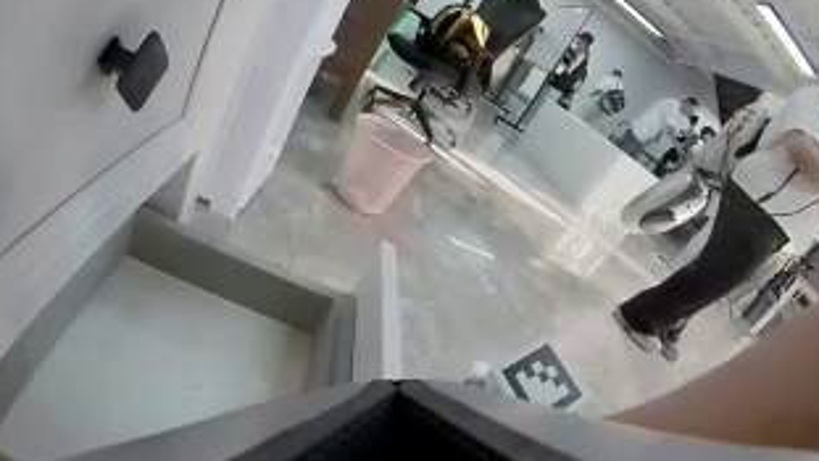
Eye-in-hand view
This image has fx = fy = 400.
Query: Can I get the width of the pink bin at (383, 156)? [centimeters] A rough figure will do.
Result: Just about 22 centimeters.
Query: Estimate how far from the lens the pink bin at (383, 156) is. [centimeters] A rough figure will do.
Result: It's about 122 centimeters away.
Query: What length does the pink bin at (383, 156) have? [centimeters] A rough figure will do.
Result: About 34 centimeters.
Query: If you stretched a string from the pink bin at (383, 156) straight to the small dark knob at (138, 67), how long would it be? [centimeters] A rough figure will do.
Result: My estimate is 108 centimeters.
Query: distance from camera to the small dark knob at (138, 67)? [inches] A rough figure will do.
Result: Looks like 6 inches.
